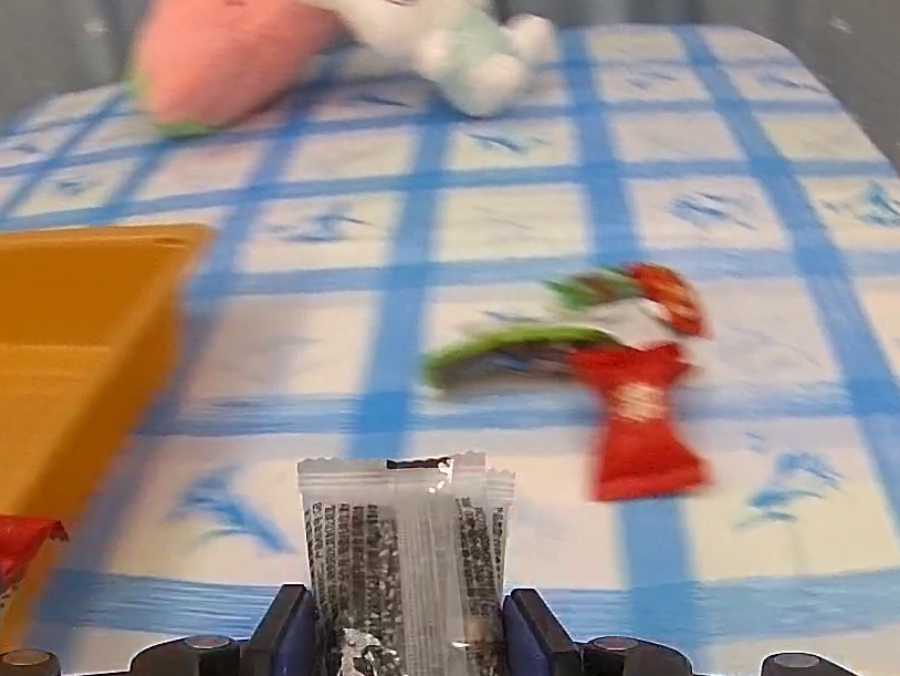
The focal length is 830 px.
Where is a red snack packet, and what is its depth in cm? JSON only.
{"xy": [640, 460], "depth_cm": 31.9}
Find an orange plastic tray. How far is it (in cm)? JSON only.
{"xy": [44, 340], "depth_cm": 45.9}
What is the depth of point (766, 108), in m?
0.58
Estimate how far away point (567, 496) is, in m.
0.33
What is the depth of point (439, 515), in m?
0.15
